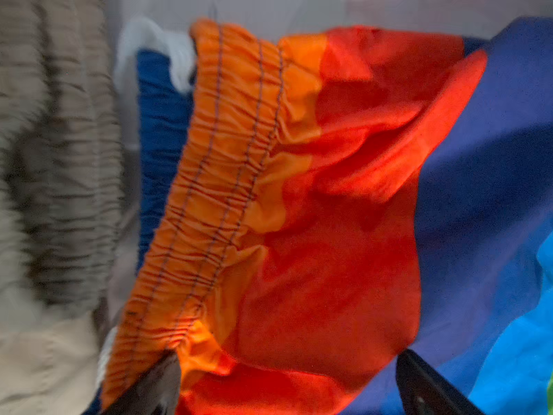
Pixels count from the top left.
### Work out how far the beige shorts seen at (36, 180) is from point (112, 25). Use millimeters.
64 millimetres.

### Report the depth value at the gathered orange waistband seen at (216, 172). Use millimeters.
89 millimetres.

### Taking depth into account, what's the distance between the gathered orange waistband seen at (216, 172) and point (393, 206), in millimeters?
77 millimetres.

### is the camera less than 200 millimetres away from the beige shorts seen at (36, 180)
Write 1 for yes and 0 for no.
1

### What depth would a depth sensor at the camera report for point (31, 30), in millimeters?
90 millimetres.

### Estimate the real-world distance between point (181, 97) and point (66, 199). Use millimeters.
60 millimetres.

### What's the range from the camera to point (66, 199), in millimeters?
98 millimetres.

